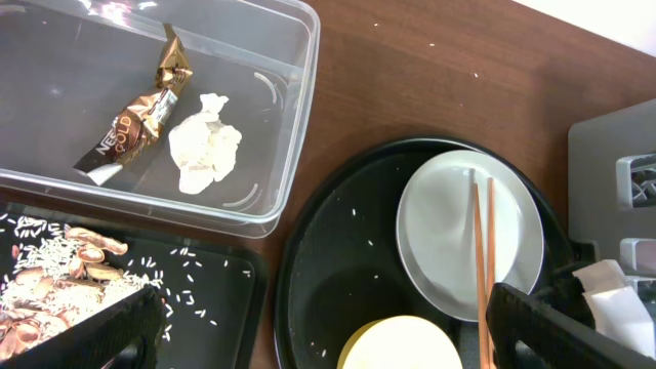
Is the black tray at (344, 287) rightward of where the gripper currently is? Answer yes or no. Yes.
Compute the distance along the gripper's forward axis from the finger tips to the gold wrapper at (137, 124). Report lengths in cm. Around 21.6 cm forward.
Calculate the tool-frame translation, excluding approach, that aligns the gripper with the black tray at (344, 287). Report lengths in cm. Move 1.7 cm right and 17.0 cm down.
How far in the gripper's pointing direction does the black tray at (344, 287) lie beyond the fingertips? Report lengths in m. 0.188 m ahead.
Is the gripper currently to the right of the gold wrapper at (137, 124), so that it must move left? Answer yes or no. Yes.
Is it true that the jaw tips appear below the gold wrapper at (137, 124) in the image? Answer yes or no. Yes.
